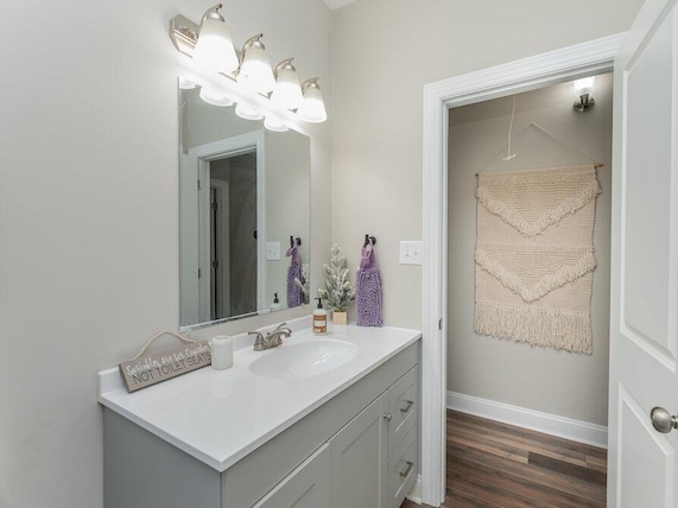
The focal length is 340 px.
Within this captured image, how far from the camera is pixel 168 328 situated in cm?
118

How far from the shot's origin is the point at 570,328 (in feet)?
7.14

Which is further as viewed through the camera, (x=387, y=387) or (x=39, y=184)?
(x=387, y=387)

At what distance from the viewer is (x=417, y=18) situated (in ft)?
5.59

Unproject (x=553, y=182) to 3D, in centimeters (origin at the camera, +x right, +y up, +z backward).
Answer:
(139, 47, -220)

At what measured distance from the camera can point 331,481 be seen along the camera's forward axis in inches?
40.3

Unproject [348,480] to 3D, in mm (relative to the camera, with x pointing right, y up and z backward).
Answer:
(31, -735, -1110)

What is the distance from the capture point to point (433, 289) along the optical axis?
5.42 ft

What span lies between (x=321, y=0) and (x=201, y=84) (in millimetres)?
1087

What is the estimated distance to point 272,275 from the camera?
5.33 ft

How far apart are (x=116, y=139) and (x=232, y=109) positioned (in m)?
0.49

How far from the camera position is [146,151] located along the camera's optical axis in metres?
1.12

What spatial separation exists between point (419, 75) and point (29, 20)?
1.47 metres

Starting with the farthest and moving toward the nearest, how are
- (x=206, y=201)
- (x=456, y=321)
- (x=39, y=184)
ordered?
(x=456, y=321) → (x=206, y=201) → (x=39, y=184)

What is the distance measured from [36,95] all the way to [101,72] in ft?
0.63

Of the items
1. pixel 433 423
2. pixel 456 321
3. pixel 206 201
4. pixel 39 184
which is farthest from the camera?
pixel 456 321

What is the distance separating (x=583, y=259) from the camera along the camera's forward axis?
2118 millimetres

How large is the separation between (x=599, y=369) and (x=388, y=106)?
2.04 meters

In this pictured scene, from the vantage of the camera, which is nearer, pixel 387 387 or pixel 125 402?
pixel 125 402

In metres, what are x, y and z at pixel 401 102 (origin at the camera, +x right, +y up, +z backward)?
(0.32, 0.77, -1.74)

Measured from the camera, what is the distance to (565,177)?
2.16m

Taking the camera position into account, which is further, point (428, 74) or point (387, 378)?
point (428, 74)

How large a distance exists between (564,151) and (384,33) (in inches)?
53.6
